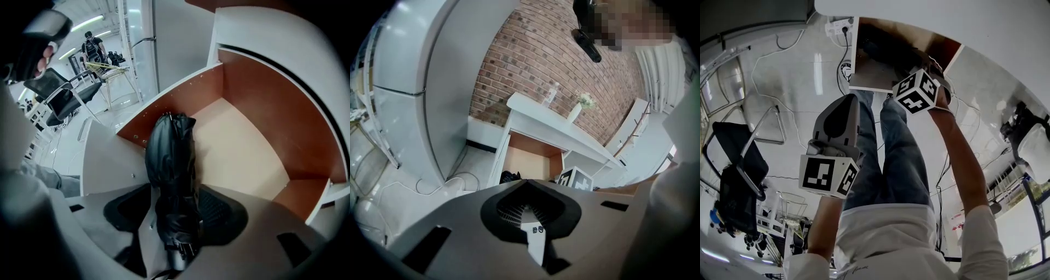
Looking through the camera, the drawer at <530, 159> is about 415 mm away.
Seen from the camera, the surface at <570, 108> lies at a depth of 808 mm.
The camera's distance to the surface at <490, 70> comes out to 533 mm.
Along the camera's viewing axis, the surface at <453, 101> is 353 mm out.
Of the two, the surface at <577, 151> and the surface at <526, 79>, the one nearest the camera is the surface at <577, 151>.
